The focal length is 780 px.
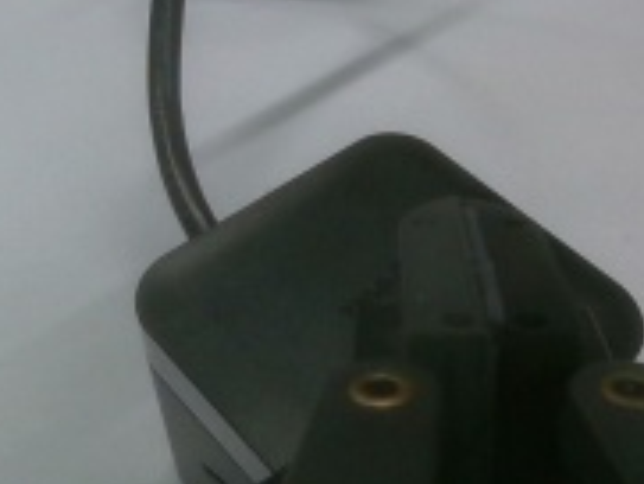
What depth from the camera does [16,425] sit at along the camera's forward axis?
161 mm

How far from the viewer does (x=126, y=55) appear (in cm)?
23.8

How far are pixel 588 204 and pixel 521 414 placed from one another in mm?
143

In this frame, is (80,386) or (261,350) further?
(80,386)

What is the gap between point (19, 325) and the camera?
0.176m

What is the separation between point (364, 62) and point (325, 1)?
35 millimetres

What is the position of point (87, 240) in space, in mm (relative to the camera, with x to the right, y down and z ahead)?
(-56, -1, 192)

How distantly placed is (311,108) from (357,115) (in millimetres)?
14

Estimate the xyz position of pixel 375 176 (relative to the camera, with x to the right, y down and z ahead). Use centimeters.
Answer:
(0.9, -1.1, 13.1)

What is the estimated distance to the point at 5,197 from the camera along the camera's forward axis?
0.199 m

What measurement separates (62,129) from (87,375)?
0.078m

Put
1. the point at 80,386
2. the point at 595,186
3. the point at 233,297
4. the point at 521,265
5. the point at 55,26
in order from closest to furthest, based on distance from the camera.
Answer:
the point at 521,265 → the point at 233,297 → the point at 80,386 → the point at 595,186 → the point at 55,26

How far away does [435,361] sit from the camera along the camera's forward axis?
7.8 cm

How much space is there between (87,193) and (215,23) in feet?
0.264

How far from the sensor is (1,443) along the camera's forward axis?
15.9cm

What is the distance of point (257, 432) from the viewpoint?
0.330ft

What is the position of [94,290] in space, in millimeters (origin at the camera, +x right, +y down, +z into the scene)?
(-52, 11, 183)

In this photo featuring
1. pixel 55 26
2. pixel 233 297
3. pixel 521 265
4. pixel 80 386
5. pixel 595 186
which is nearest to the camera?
pixel 521 265

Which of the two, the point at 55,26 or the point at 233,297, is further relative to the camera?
the point at 55,26

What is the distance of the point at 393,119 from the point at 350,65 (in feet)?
0.089

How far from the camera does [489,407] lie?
0.253ft

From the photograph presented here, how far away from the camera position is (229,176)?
0.681 ft
